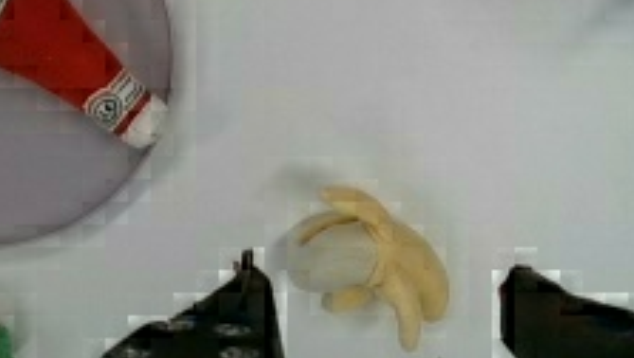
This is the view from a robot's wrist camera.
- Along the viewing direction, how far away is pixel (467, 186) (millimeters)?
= 590
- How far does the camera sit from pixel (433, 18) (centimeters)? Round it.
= 58
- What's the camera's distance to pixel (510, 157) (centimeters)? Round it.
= 59
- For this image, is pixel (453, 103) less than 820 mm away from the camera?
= yes
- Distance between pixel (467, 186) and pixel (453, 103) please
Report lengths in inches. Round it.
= 2
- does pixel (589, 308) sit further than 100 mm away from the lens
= yes
